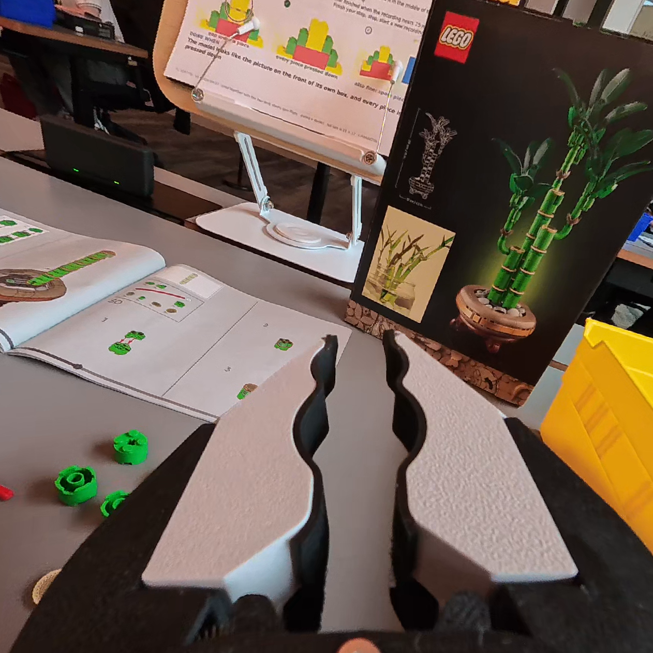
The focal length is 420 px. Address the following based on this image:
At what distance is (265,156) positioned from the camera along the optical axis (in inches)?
181.83

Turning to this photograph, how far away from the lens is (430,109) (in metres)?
0.33

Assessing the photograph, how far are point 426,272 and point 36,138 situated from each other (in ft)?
2.11

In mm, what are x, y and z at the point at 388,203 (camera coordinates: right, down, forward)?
(58, -102, 368)

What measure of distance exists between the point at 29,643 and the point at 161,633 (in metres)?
0.02

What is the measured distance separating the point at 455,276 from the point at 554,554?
31.2 cm

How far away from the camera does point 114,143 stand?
565 millimetres

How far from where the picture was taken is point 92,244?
425 mm

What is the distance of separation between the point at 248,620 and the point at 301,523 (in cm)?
1.7

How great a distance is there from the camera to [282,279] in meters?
0.48

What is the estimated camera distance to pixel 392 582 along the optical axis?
0.19 m

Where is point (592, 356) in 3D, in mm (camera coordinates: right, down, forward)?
(191, 22, 275)

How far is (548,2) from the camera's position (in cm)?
332.4

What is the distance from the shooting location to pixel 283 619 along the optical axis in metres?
0.17

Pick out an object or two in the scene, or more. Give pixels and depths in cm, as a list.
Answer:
- open instruction booklet (85, 303): 34.6 cm
- white stand (292, 231): 58.7 cm
- yellow bin (649, 443): 19.5 cm
